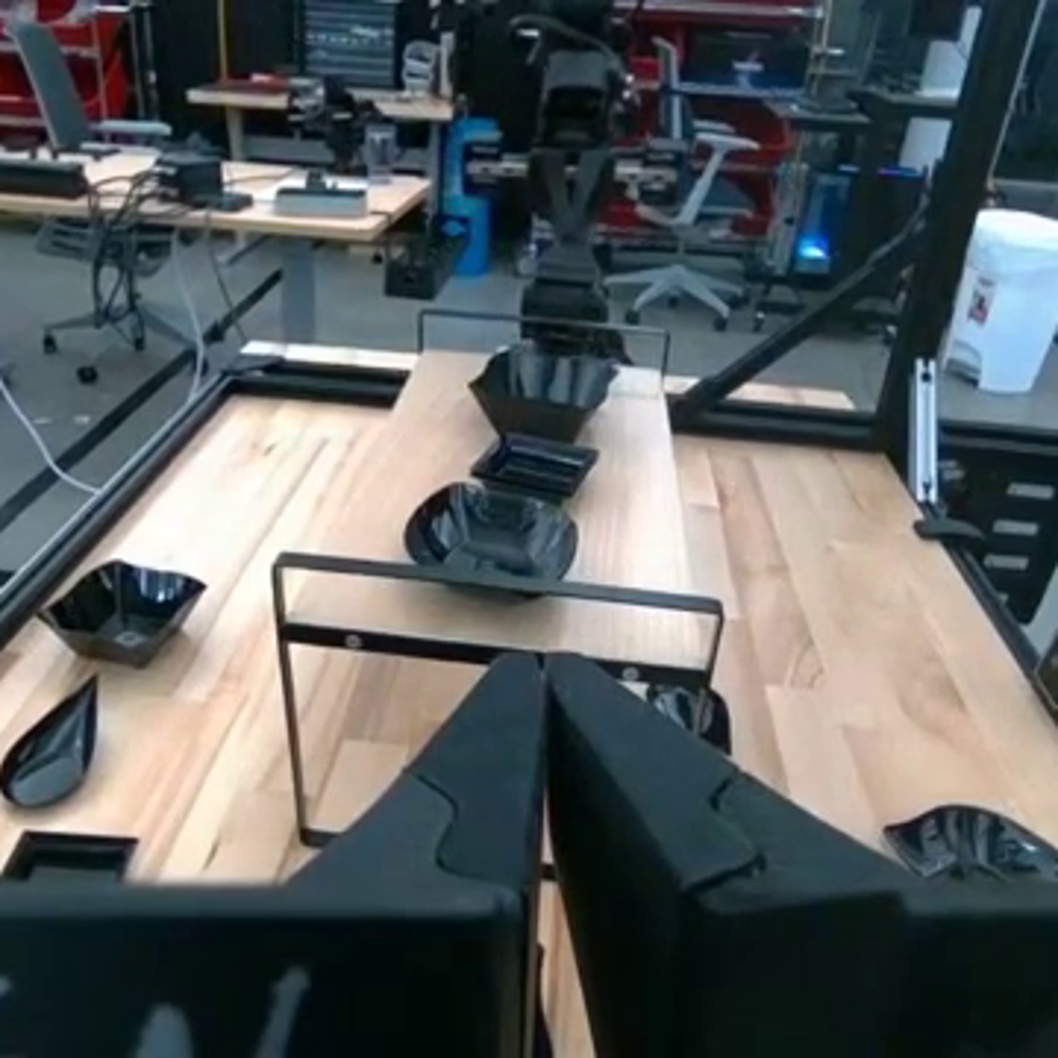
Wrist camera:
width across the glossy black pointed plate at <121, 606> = 8.1cm
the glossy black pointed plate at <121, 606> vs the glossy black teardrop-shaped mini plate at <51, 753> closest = The glossy black teardrop-shaped mini plate
